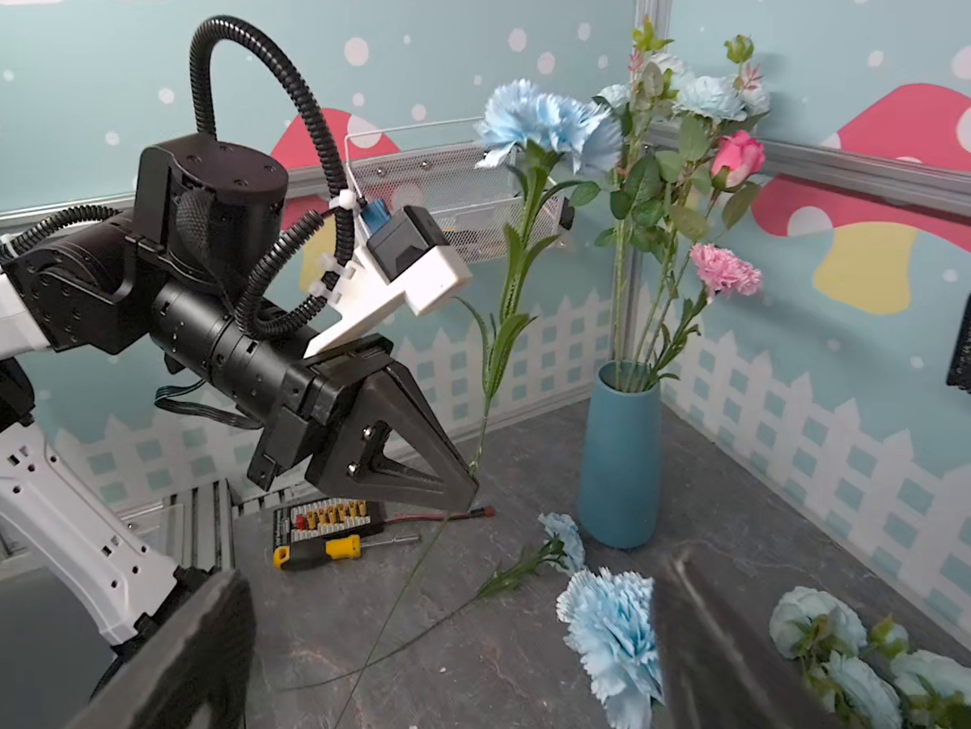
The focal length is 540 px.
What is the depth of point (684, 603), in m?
0.09
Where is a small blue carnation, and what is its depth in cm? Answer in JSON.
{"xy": [561, 526], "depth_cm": 66.3}
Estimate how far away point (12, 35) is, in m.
0.55
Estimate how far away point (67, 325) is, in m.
0.33
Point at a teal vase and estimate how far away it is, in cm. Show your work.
Pixel: (620, 469)
Opposite edges: (583, 453), (660, 459)
Span in pixels = √((660 − 583)² + (459 − 453)²) = 77 px
True span ≈ 8.9 cm
Distance = focal length × true span / span in pixels = 540 × 8.9 / 77 = 62.4 cm
